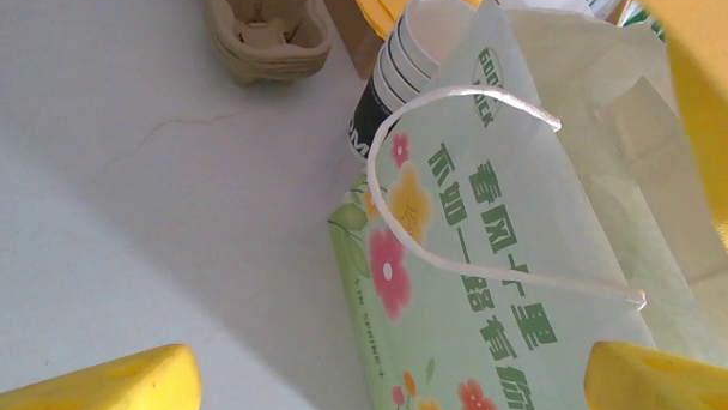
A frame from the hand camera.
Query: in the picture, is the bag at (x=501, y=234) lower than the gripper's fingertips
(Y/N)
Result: N.
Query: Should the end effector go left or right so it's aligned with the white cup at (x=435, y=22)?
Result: right
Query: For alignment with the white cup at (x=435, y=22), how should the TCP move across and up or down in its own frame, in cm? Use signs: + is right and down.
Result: (+3.5, -3.4)
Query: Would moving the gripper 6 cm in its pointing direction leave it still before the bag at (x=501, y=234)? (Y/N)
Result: Y.
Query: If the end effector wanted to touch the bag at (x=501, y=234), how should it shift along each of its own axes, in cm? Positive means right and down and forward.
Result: (+5.1, +3.8, +11.6)
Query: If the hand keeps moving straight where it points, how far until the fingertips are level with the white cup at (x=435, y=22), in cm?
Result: 30.9
